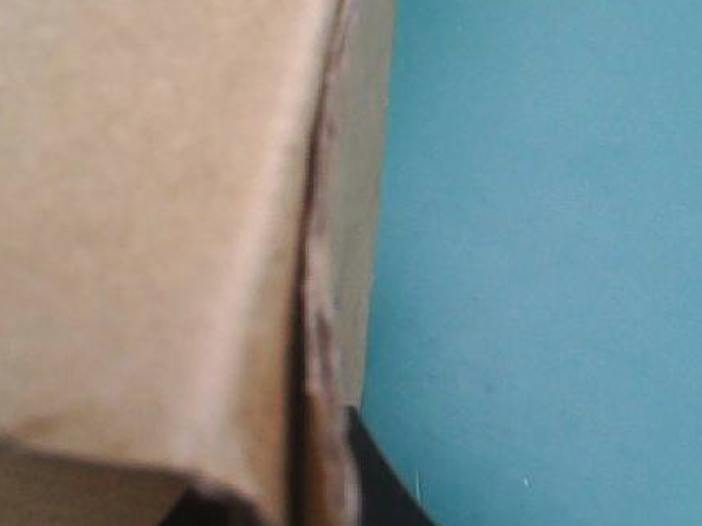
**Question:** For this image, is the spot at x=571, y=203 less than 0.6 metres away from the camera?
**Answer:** Yes.

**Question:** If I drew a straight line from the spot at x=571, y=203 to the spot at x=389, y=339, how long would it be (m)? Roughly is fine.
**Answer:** 0.07

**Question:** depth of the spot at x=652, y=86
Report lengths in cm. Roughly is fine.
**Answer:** 28

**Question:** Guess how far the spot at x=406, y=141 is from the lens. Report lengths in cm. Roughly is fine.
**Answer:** 27

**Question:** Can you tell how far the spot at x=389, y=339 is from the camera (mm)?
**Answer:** 258

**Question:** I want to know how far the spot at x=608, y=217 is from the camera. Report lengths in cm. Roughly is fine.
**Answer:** 26

